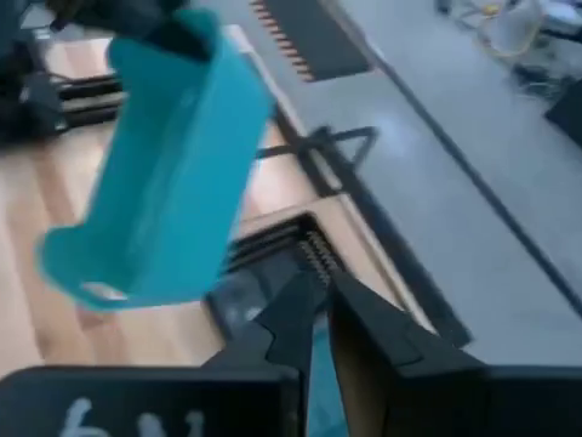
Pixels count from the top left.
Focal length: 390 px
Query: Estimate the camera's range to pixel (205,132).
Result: about 19 cm
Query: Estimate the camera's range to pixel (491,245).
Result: about 181 cm
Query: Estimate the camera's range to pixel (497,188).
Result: about 203 cm
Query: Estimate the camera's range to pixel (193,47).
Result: about 22 cm
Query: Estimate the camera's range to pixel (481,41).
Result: about 277 cm
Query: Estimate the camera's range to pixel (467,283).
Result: about 167 cm
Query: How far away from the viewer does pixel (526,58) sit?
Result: about 275 cm
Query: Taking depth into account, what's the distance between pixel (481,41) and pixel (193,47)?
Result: about 312 cm
